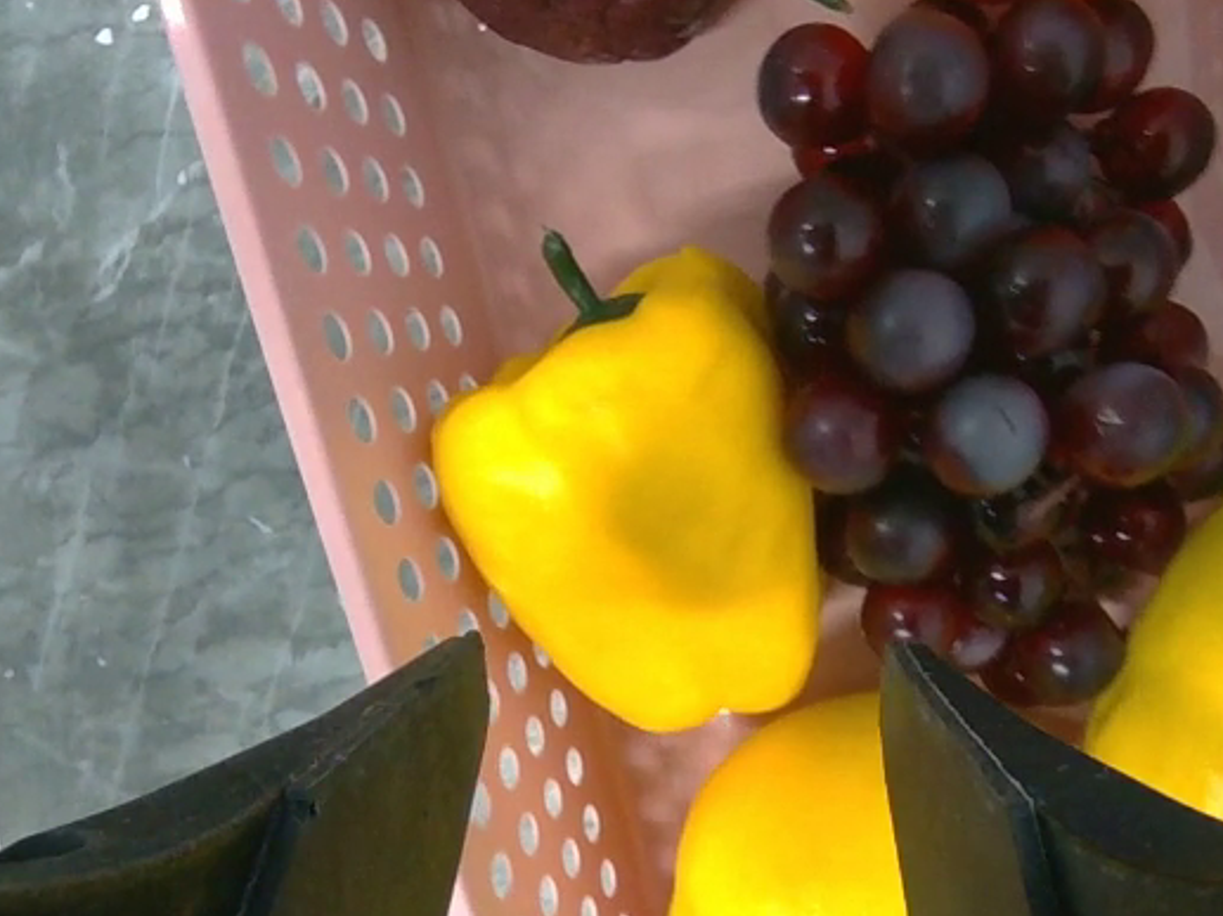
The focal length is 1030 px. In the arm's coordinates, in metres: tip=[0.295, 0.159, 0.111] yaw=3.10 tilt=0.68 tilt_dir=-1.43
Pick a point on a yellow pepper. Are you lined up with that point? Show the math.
Yellow pepper: at (625, 495)
Spot straight below the gripper: (724, 591)
Gap right in the image ≈ -0.016 m
Gap up in the image ≈ 0.018 m
Image right, in the arm's axes = (cos(yaw), sin(yaw)) = (cos(3.10), sin(3.10)) = (-0.999, 0.042)
Image up, in the arm's axes = (-sin(yaw), cos(yaw)) = (-0.042, -0.999)
Move = gap right * image right + gap up * image up = -0.016 * (-0.999, 0.042) + 0.018 * (-0.042, -0.999) = (0.015, -0.019) m
New position = tip + move = (0.295, 0.159) + (0.015, -0.019) = (0.310, 0.140) m
Length of the move = sqrt(0.015^2 + (-0.019)^2) = 0.024 m
Lined up (within 0.02 m)? 0.024 >= 0.02, so no
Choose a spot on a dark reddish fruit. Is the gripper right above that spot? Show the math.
Dark reddish fruit: at (1134, 519)
Spot straight below the gripper: (724, 591)
Gap right in the image ≈ 0.080 m
Gap up in the image ≈ 0.008 m
Image right, in the arm's axes = (cos(yaw), sin(yaw)) = (cos(3.10), sin(3.10)) = (-0.999, 0.042)
Image up, in the arm's axes = (-sin(yaw), cos(yaw)) = (-0.042, -0.999)
Move = gap right * image right + gap up * image up = 0.080 * (-0.999, 0.042) + 0.008 * (-0.042, -0.999) = (-0.080, -0.005) m
New position = tip + move = (0.295, 0.159) + (-0.080, -0.005) = (0.215, 0.154) m
Length of the move = sqrt((-0.080)^2 + (-0.005)^2) = 0.080 m
Lined up (within 0.02 m)? 0.080 >= 0.02, so no
